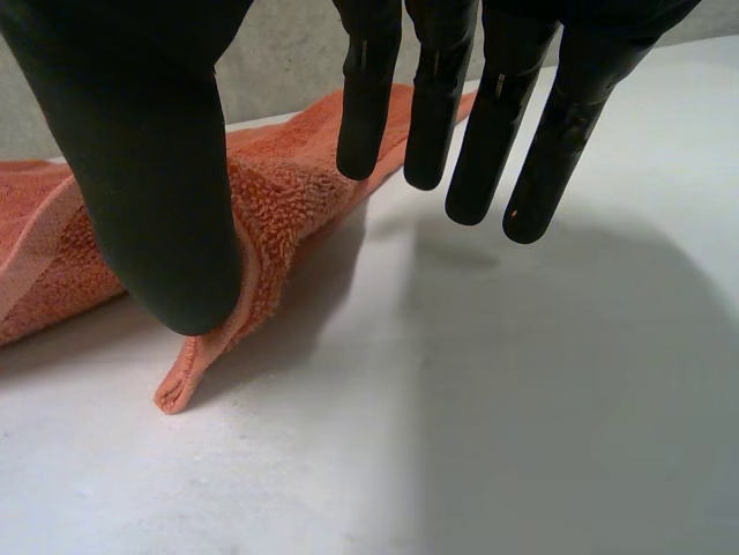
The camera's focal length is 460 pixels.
> How far is pixel (236,454) from me, looking through this camera?
[A] 25 cm
[B] 10 cm
[C] 6 cm
[D] 16 cm
B
> How far away from the viewer does pixel (45,463) sit?
[A] 6 cm
[B] 11 cm
[C] 3 cm
B
> Which one is closer to the lens, pixel (632,143) or pixel (694,44), in this image?
[A] pixel (632,143)
[B] pixel (694,44)
A
> Range to pixel (166,525)?
[A] 9 cm
[B] 13 cm
A
> At what distance from the camera does pixel (652,124) appear?
[A] 43 cm
[B] 25 cm
B
